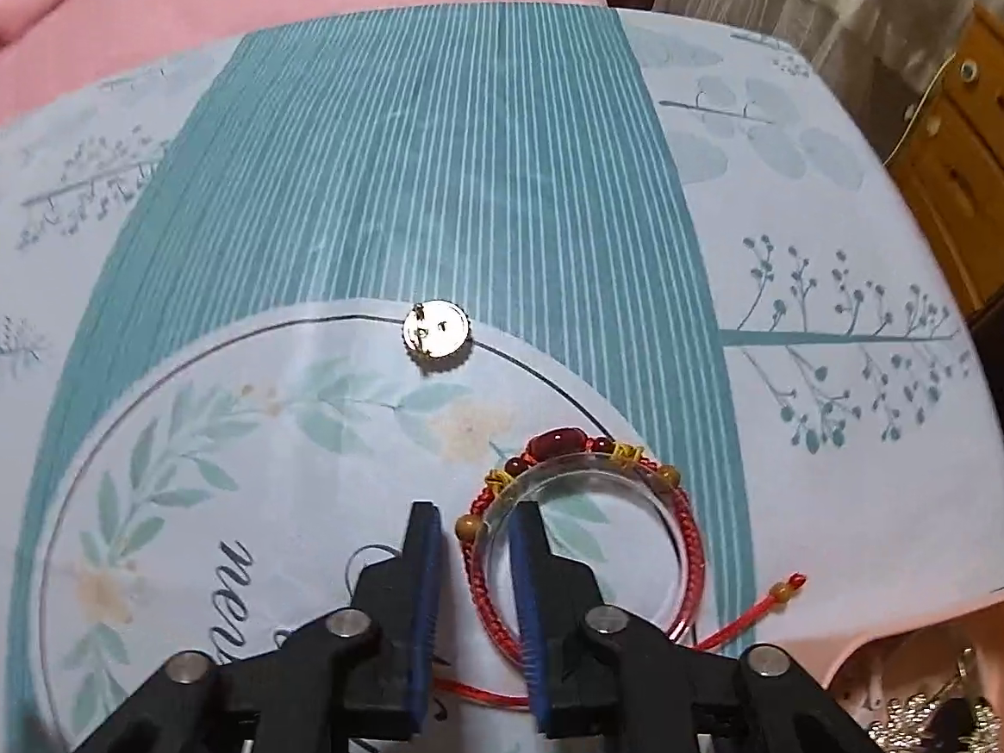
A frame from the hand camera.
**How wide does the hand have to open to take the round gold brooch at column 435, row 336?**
About 2.0 cm.

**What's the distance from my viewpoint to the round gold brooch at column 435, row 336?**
About 14.9 cm.

